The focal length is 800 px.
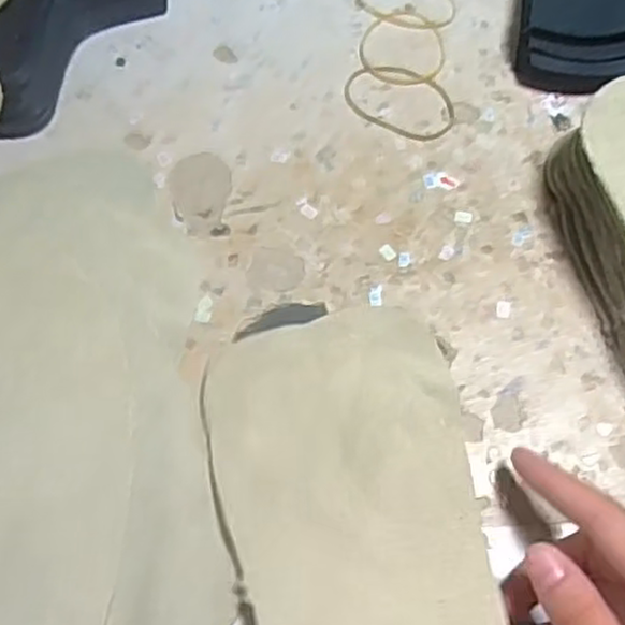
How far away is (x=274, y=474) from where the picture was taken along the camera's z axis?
31.2 cm

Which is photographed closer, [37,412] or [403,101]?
[37,412]

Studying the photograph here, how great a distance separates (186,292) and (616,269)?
0.181 m

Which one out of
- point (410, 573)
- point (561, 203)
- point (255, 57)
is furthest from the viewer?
point (255, 57)

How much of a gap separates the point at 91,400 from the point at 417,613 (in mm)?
148

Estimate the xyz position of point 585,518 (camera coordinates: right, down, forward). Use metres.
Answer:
(0.095, 0.071, 0.273)

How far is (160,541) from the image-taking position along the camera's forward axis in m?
0.299

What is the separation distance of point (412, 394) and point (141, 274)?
0.408 feet

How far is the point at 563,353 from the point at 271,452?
5.15 inches

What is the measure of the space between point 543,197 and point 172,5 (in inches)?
8.35

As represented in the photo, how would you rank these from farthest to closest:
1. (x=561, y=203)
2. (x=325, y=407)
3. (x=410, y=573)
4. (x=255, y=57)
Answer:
(x=255, y=57)
(x=561, y=203)
(x=325, y=407)
(x=410, y=573)

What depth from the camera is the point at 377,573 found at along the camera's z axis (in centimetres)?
29.0

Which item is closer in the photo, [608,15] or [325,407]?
[325,407]

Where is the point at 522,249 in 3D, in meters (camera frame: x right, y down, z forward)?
(0.094, -0.028, 0.361)

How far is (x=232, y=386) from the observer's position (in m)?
0.329

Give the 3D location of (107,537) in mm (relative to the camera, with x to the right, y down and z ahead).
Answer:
(-76, 84, 297)

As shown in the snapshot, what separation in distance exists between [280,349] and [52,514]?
109 millimetres

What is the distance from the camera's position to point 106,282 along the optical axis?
33.5cm

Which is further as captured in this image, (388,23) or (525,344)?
(388,23)

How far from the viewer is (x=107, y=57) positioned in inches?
16.10

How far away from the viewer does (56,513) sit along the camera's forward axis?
29.8cm

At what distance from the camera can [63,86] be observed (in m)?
0.405

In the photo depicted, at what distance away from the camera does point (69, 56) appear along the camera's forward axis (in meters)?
0.399
